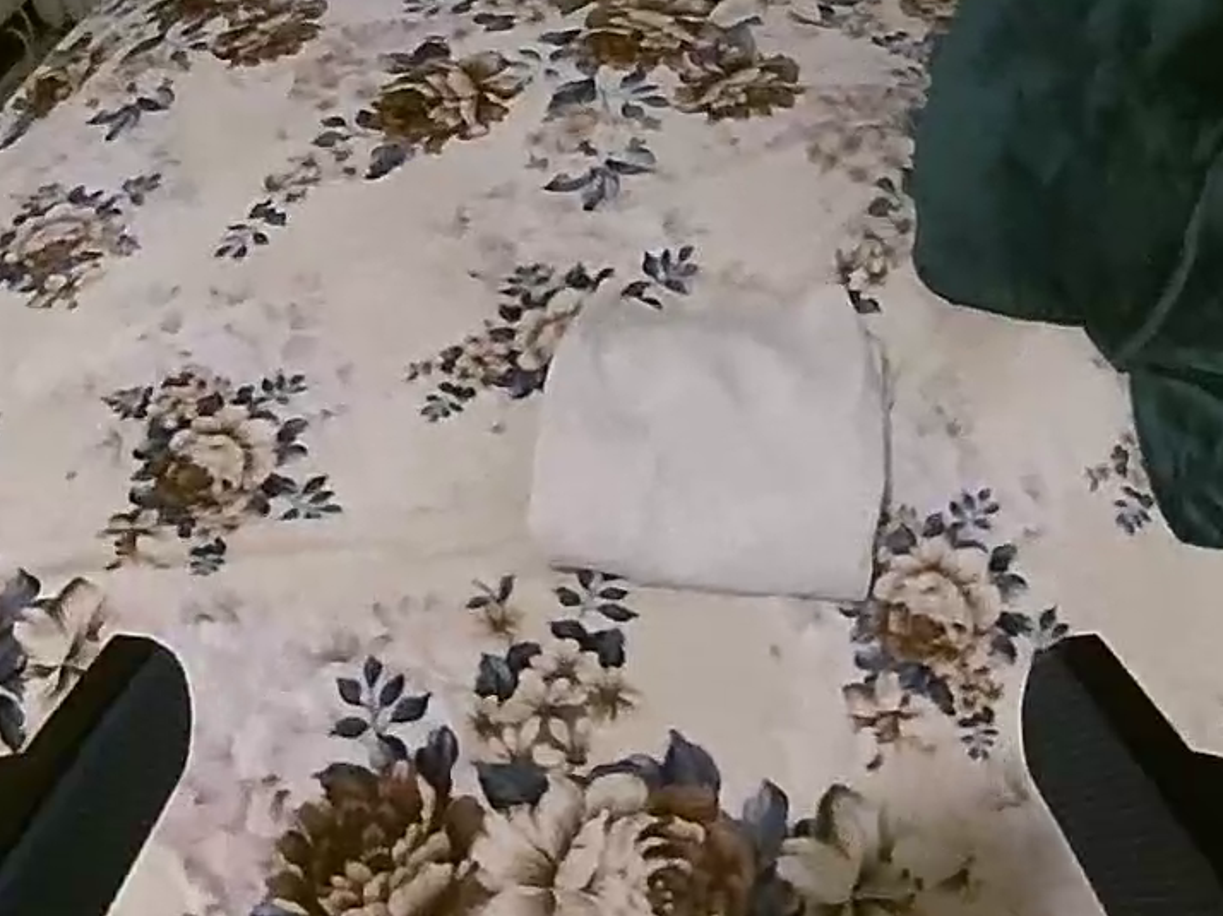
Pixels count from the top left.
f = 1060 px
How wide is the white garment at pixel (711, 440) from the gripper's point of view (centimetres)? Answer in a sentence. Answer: It's about 27.1 cm across.
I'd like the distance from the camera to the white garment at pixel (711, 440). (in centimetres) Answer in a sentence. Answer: That's 80.5 cm.
